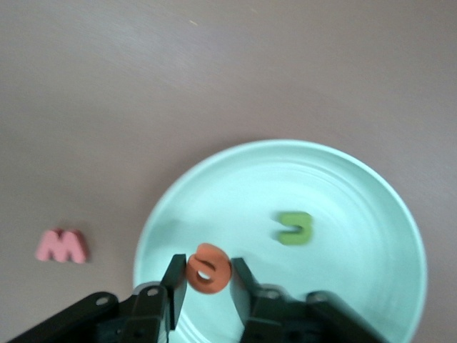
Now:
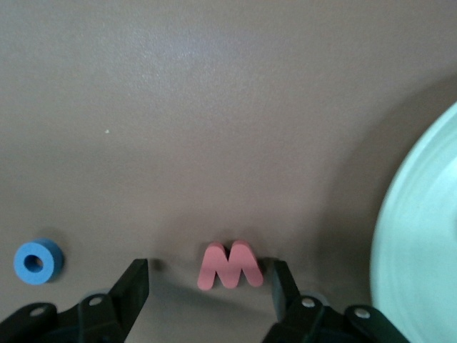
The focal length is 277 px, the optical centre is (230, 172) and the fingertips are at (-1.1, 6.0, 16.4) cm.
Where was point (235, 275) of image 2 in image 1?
[63, 254]
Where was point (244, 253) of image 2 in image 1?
[71, 239]
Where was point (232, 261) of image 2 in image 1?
[63, 243]
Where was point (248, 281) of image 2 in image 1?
[71, 259]
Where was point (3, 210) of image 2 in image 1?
out of view
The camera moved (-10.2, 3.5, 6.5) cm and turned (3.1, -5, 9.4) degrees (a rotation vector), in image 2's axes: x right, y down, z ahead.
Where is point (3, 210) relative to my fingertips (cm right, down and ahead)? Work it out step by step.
Same point in image 1: out of view, so can't triangulate
Depth ≈ 16.4 cm
Right of the camera ≈ -13.6 cm
Down from the camera ≈ 2.3 cm
Offset = (right, down, depth) - fingertips = (-13.6, 2.3, 16.4) - (-1.1, 6.0, 16.4) = (-12.5, -3.7, 0.0) cm
Between the fingers? no
